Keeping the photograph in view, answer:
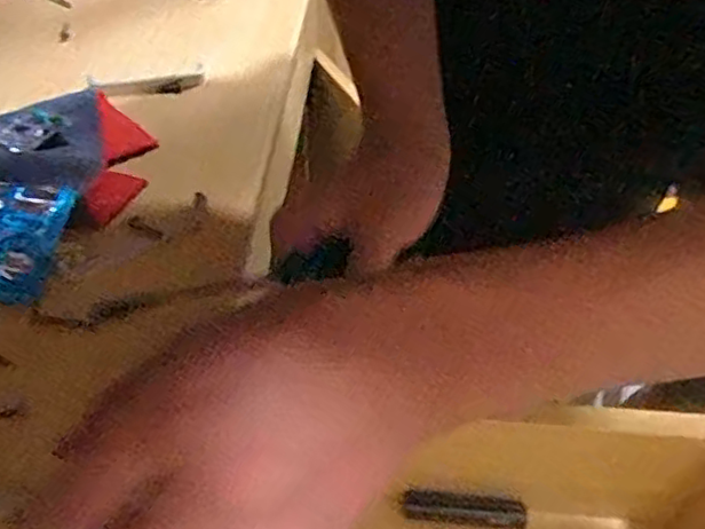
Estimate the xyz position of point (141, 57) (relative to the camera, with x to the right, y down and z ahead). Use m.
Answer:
(-0.221, -0.215, 0.724)

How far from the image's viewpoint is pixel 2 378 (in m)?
0.331

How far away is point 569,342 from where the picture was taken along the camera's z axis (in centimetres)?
21.9

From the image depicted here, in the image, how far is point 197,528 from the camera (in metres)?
0.182

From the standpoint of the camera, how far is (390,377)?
0.209 m

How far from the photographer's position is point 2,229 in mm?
393

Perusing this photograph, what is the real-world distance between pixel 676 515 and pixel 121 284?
1.171 ft

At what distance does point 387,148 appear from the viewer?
376mm

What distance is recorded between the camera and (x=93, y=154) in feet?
1.598

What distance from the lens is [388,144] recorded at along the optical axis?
14.88 inches

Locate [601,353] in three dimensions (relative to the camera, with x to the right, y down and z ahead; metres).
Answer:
(0.073, 0.027, 0.219)

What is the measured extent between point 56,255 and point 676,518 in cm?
39.9

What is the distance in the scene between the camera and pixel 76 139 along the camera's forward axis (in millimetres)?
498

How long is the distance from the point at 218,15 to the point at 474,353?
0.651 meters

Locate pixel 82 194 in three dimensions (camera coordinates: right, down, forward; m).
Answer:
(-0.173, -0.045, 0.438)

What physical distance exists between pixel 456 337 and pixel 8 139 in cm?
40.4

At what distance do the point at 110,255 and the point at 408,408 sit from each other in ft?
0.871

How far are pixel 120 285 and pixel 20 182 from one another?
0.096 meters
